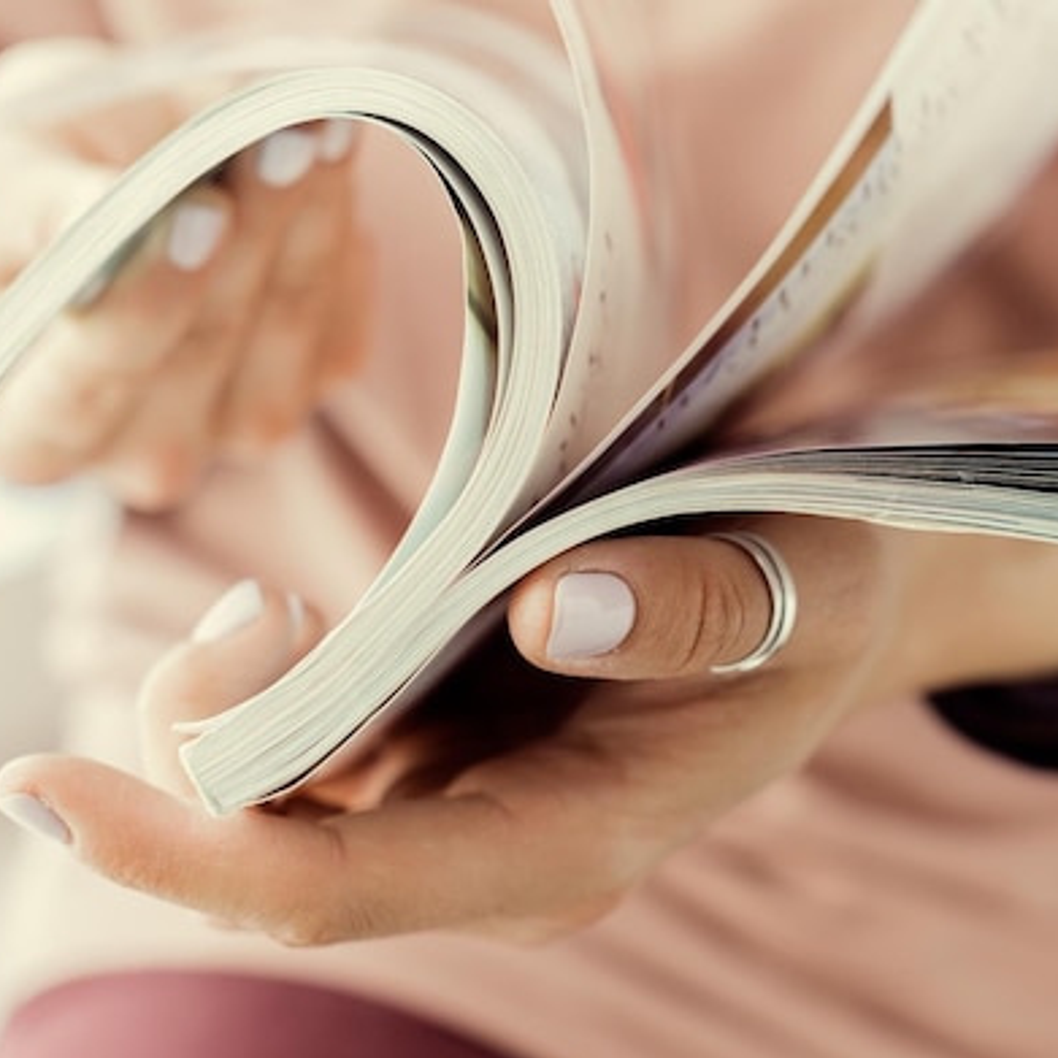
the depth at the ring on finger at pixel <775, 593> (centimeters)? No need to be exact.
42 centimeters

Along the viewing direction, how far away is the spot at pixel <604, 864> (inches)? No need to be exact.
18 inches

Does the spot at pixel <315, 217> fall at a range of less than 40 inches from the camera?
yes

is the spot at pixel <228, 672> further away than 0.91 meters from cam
no

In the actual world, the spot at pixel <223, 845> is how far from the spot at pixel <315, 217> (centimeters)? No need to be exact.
16 centimeters

